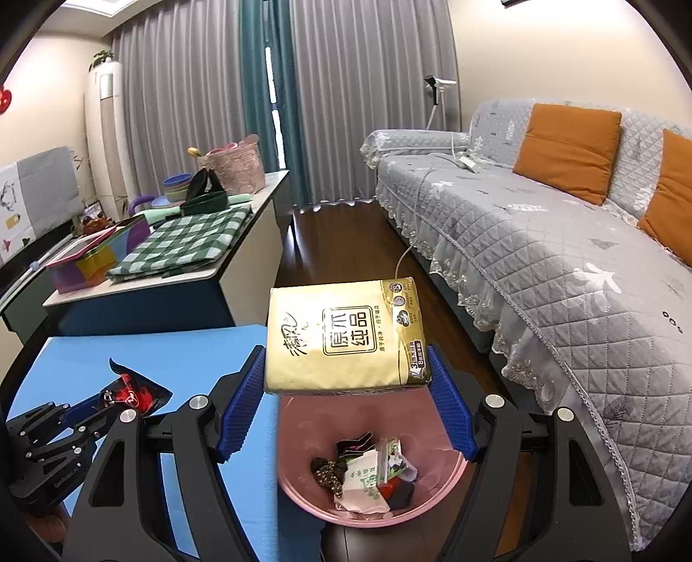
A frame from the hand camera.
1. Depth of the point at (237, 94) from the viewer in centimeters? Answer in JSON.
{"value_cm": 157.1}
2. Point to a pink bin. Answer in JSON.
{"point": [450, 480]}
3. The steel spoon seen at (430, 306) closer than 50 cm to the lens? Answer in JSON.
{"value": null}
